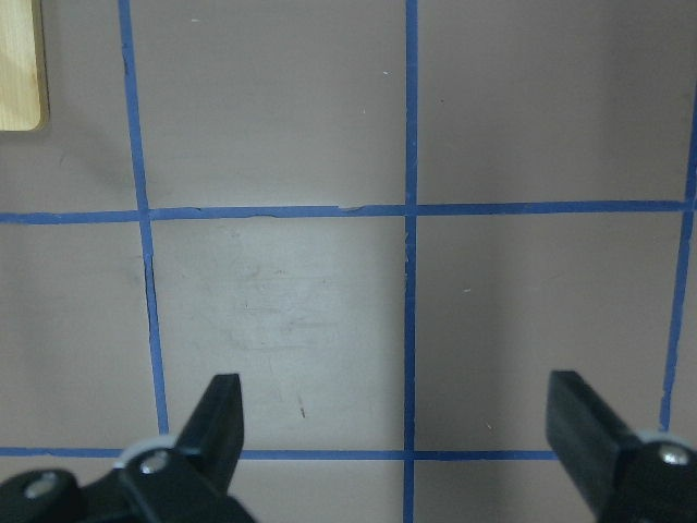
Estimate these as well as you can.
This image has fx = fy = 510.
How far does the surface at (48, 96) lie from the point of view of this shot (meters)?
Approximately 0.440 m
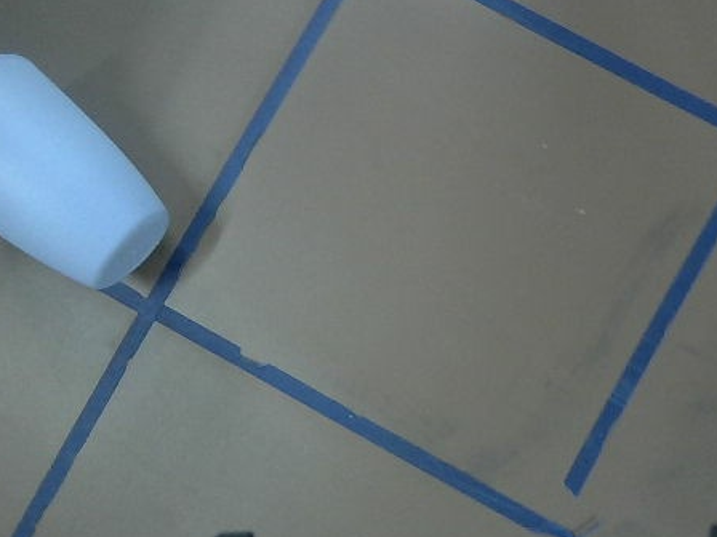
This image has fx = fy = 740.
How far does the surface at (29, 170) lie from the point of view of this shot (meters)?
Approximately 0.355 m
